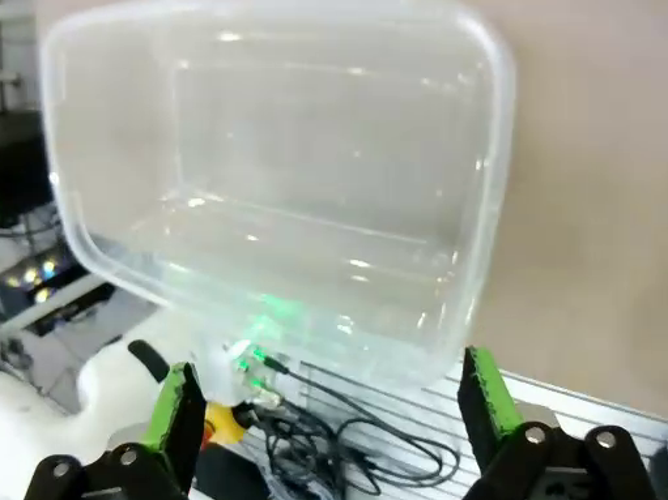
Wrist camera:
the point at [662, 62] depth value (cm)	21
the point at [539, 213] camera depth (cm)	28
the point at [314, 219] / the point at [212, 69] distance (cm)	15
further back: the point at [413, 127] or the point at [212, 69]	point at [212, 69]
lens-to-point at [497, 427] distance (cm)	10
closest to lens, the point at [110, 320] or the point at [314, 219]	point at [314, 219]
